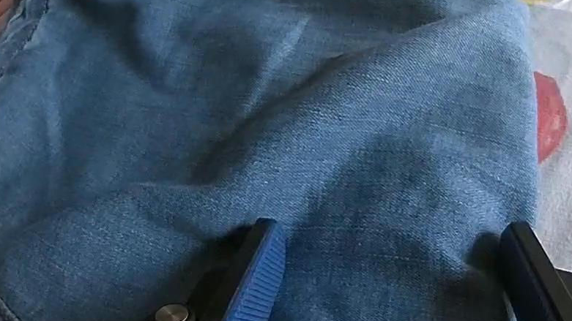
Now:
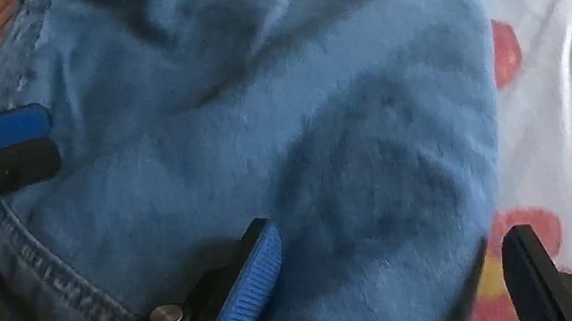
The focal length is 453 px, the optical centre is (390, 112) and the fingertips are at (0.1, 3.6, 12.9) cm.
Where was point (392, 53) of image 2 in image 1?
[417, 116]
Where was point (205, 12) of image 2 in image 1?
[202, 38]
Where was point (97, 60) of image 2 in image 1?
[84, 78]
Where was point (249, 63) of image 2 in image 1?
[245, 110]
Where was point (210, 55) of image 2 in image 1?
[204, 92]
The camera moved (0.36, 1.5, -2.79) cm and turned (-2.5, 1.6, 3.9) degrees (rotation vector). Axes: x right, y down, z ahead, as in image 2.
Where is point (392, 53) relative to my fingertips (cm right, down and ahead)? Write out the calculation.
In image 1: (417, 116)
Lens distortion: small
Corrected for the turn = (417, 116) rotated by (2.5, -1.6, -3.9) degrees = (404, 95)
Disparity in y = 95 - 53 = 42 px
Pixels from centre = 95 - 112 = -17 px
Depth = (focal length * move down - pixels from centre * move ahead) / disparity = (453 * 1.5 - (-17) * (-2.79)) / 42 = (679.5 - 47.43) / 42 = 632.07 / 42 = 15.0 cm
Right of the camera = (x - centre x) * depth / focal length = (392 - 390) * 15.0 / 453 = 0.1 cm
Down from the camera = (y - centre y) * depth / focal length = (53 - 112) * 15.0 / 453 = -2.0 cm
Offset = (right, down, depth) - fingertips = (0.1, -2.0, 15.0) - (0.1, 3.6, 12.9) = (0.0, -5.6, 2.1) cm
Would closing now pinch that exact spot? no
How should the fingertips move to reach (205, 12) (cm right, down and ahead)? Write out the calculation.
In image 1: (202, 38)
Lens distortion: too large to triangulate
Estimated depth ≈ 19.5 cm
Right of the camera ≈ -8.6 cm
Down from the camera ≈ -4.7 cm
Offset = (right, down, depth) - fingertips = (-8.6, -4.7, 19.5) - (0.1, 3.6, 12.9) = (-8.7, -8.3, 6.6) cm
Would closing now pinch that exact spot? no
